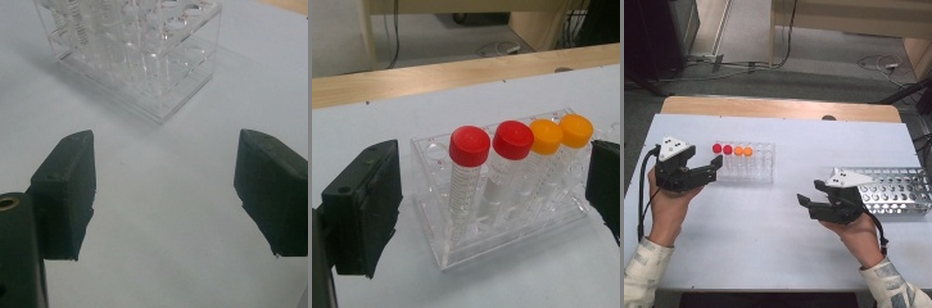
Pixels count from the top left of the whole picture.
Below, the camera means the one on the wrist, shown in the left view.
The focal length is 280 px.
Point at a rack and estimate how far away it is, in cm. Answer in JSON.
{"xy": [137, 39], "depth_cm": 20.7}
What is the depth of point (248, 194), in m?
0.098
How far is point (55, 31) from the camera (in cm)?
28.1
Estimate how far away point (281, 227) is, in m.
0.079
